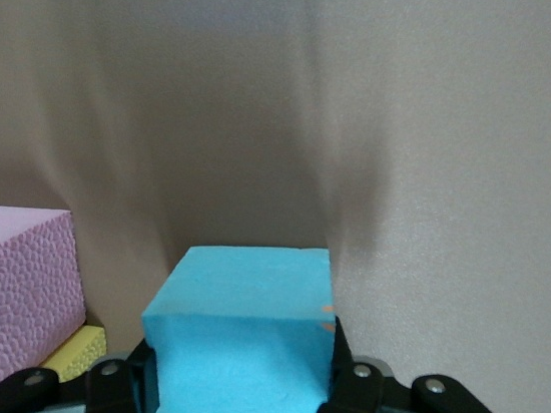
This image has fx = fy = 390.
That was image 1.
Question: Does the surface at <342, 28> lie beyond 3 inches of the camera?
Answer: yes

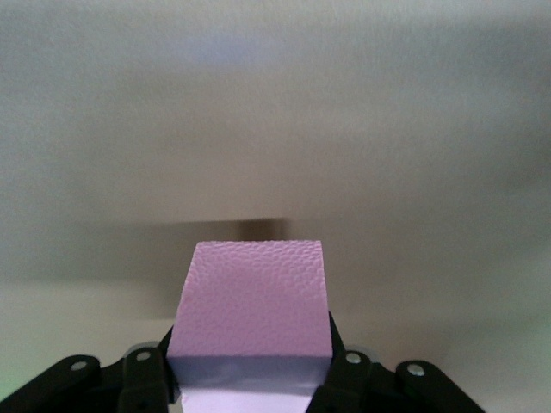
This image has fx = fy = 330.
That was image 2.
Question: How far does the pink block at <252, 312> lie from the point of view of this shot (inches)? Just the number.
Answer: 4.9

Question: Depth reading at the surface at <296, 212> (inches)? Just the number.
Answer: 7.2

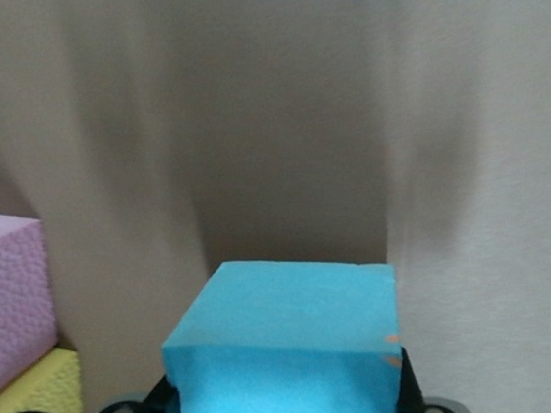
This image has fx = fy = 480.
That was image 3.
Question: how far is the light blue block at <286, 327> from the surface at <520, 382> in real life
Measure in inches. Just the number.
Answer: 4.5

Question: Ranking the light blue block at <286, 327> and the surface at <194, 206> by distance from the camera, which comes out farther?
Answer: surface at <194, 206>

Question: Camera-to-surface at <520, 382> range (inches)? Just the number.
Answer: 7.1

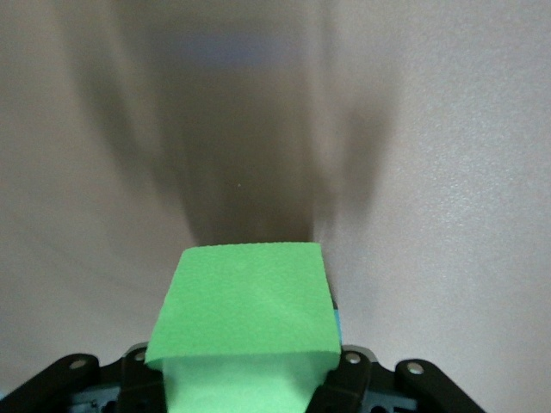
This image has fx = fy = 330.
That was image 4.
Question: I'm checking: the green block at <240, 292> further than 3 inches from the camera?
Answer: yes

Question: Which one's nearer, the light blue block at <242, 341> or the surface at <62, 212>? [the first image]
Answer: light blue block at <242, 341>

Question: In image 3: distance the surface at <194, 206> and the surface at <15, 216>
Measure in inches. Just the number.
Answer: 3.1

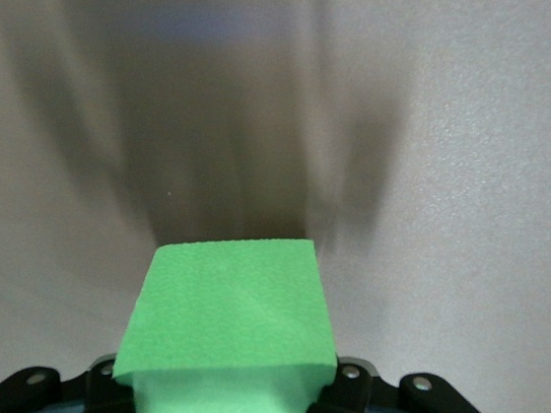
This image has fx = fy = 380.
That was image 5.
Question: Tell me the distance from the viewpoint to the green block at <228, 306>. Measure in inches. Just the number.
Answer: 4.6

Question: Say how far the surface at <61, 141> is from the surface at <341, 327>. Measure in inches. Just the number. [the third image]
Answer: 5.3

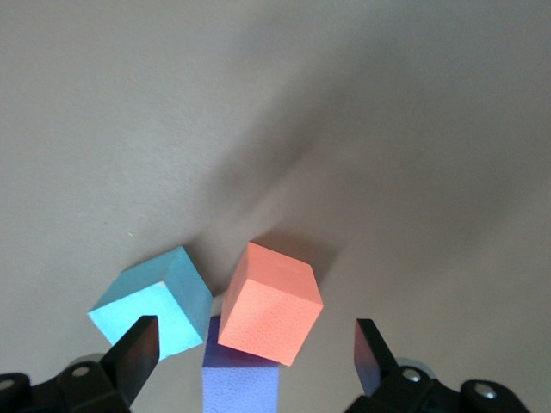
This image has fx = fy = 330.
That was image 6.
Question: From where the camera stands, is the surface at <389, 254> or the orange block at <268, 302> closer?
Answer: orange block at <268, 302>

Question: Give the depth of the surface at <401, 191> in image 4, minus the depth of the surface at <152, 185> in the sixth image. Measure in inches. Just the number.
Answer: -4.6

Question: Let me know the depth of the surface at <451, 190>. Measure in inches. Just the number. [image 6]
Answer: 11.1

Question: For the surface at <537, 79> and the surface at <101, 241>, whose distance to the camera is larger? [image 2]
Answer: surface at <101, 241>

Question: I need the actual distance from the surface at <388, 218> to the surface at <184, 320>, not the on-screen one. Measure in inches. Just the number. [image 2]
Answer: 4.8

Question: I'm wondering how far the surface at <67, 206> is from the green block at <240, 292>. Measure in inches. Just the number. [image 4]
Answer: 5.8

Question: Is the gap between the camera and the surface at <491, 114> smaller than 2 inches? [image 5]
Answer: no

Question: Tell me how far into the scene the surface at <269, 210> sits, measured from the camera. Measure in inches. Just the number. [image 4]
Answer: 6.8

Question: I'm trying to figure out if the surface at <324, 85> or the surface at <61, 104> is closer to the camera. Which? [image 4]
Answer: surface at <324, 85>

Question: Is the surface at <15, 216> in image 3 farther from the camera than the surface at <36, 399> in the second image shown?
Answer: yes

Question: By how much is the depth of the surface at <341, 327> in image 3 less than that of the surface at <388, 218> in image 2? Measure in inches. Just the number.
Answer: 2.5

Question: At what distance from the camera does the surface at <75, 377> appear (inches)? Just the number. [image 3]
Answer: 8.9

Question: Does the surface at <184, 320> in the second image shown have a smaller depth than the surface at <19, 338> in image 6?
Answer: yes

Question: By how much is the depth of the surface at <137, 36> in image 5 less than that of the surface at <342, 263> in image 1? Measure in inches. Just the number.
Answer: 1.7

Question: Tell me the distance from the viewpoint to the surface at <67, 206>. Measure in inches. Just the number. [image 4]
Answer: 8.1

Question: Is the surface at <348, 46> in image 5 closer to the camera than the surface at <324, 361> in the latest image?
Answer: yes

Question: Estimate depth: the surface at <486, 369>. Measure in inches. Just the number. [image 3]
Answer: 7.2

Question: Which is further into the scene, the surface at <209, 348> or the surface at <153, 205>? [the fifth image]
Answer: surface at <153, 205>

